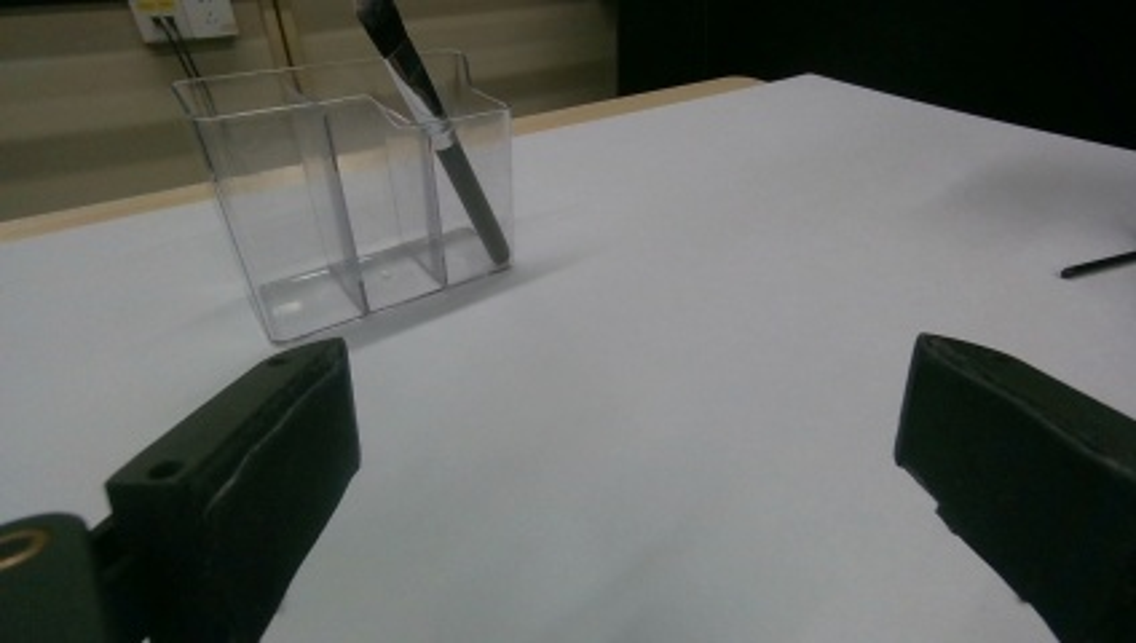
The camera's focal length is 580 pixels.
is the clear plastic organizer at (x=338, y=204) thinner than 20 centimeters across yep
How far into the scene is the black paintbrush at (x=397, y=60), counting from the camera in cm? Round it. ~23 centimeters
